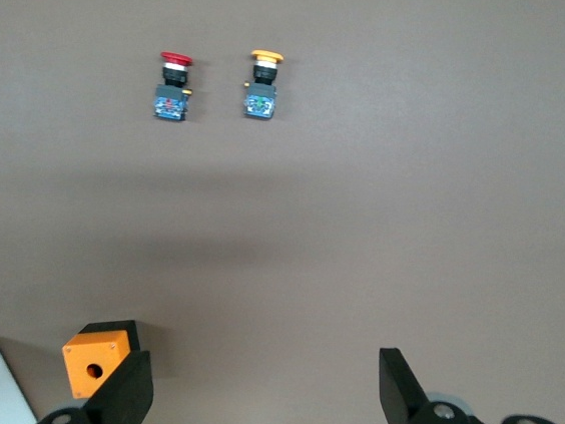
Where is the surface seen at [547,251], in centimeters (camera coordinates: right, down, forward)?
(37.1, 5.5, 53.0)

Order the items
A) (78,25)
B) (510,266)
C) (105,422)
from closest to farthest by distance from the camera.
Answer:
(105,422), (78,25), (510,266)

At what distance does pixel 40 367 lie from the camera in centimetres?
57.8

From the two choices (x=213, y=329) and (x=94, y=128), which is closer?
(x=94, y=128)

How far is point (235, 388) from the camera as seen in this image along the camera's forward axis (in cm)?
58.1

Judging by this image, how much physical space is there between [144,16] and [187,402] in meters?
0.542

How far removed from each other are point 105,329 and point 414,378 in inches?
20.83

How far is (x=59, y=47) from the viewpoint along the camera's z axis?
19.31 inches

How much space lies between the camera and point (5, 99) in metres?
0.504

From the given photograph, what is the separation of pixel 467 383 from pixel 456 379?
0.019 m

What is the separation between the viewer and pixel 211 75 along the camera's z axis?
1.620ft

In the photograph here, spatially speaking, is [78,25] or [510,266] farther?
[510,266]

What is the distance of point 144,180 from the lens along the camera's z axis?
0.522 meters

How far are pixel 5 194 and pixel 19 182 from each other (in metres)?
0.027

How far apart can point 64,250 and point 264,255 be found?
280 millimetres

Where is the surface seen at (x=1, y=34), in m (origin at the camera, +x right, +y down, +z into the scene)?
(-0.350, -0.221, 0.489)

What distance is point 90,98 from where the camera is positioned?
502mm

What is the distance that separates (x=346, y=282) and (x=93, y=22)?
1.539 ft

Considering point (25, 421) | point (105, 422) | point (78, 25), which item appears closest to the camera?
point (105, 422)

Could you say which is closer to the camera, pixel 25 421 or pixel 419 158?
pixel 419 158

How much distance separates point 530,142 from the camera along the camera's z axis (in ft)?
1.646

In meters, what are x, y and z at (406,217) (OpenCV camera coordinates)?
(0.169, 0.007, 0.525)

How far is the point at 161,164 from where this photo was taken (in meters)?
0.517
